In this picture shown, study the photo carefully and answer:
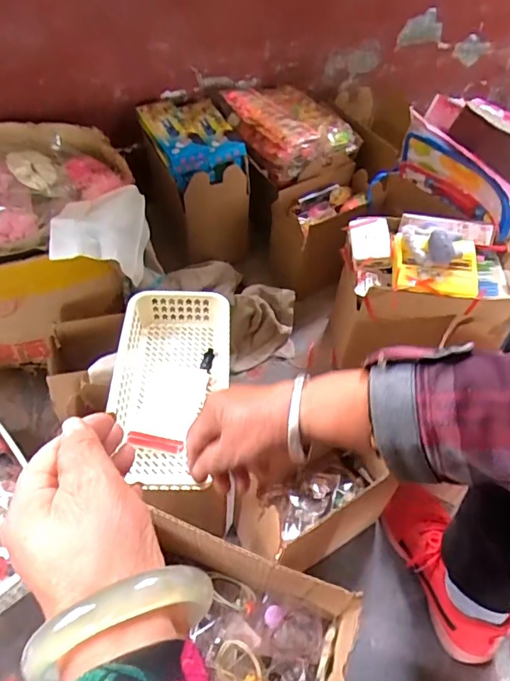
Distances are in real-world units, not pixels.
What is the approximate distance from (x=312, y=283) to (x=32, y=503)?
802 millimetres

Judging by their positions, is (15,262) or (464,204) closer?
(15,262)

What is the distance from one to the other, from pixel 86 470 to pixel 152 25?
985 mm

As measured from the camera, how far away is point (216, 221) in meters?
0.972

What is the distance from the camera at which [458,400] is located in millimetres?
324

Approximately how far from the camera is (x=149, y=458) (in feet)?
1.840

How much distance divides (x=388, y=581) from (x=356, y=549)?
0.054 meters

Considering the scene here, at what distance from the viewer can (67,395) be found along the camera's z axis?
644 mm

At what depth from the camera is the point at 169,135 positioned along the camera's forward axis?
89.1cm

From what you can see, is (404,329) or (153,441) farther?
(404,329)

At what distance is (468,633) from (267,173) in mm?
786

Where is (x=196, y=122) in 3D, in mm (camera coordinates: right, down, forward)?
(-109, -407, 945)

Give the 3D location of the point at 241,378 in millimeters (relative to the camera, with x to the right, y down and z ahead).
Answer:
(-23, 66, 880)

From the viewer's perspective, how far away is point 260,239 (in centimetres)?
103.5

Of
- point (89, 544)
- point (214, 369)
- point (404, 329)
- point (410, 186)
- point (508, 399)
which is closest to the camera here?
point (89, 544)

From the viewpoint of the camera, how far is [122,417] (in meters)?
0.581

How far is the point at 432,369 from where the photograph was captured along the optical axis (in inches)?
13.33

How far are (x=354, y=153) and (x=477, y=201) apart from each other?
29.9 centimetres

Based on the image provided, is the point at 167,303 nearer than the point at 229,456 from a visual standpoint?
No

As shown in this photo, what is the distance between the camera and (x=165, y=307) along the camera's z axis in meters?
0.684

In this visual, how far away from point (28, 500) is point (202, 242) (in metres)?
0.828

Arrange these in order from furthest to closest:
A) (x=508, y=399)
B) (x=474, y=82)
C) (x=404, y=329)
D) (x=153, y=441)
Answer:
(x=474, y=82) → (x=404, y=329) → (x=153, y=441) → (x=508, y=399)

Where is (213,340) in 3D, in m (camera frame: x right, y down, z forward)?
(-0.055, 0.000, 0.671)
